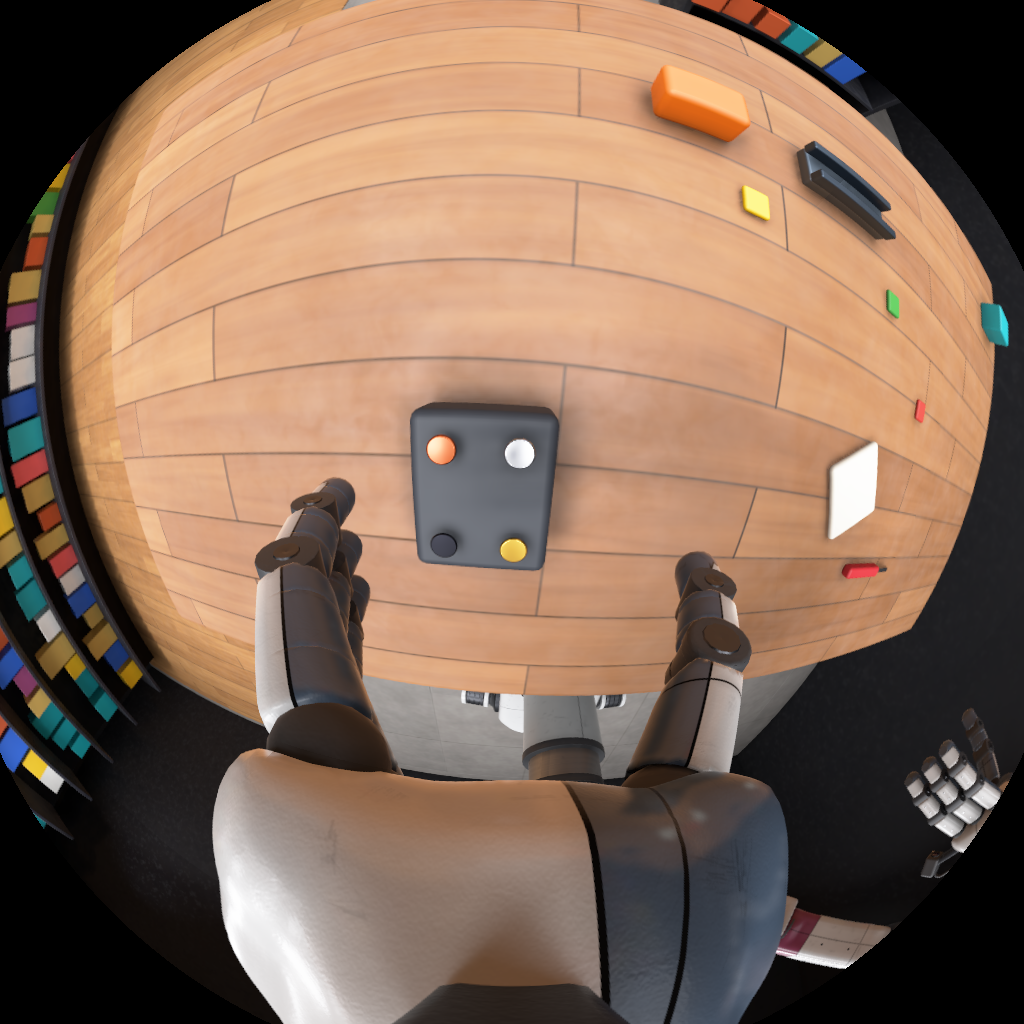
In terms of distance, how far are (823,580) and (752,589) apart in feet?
0.470

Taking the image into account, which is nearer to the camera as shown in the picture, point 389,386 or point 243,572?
point 389,386

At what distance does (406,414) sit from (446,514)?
91mm

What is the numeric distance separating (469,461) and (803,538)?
1.249 feet

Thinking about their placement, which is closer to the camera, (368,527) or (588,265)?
(588,265)

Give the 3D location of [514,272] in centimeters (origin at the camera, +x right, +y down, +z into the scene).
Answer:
(0.2, -17.7, 20.9)

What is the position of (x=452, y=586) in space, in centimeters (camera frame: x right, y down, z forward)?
(-5.8, 7.3, 32.5)

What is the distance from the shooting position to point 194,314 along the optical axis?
0.204 m

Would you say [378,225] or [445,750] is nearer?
[378,225]

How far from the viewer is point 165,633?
1.720 meters

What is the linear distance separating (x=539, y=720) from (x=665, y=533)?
1.588 feet

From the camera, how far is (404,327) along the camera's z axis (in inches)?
8.95

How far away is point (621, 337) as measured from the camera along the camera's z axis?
227 millimetres

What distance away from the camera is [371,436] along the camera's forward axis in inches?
10.41

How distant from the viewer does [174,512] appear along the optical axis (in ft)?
0.994

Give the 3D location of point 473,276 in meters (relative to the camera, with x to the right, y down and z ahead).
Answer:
(-0.029, -0.175, 0.211)

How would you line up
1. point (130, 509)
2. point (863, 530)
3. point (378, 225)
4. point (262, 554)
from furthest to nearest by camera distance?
point (130, 509)
point (863, 530)
point (378, 225)
point (262, 554)

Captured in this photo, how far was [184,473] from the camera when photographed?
0.279m

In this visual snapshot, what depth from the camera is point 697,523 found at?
0.290 m

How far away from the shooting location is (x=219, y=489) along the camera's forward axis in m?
0.287

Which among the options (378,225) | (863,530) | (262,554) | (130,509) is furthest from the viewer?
(130,509)

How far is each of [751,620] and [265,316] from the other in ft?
2.062

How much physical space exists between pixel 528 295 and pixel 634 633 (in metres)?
0.347
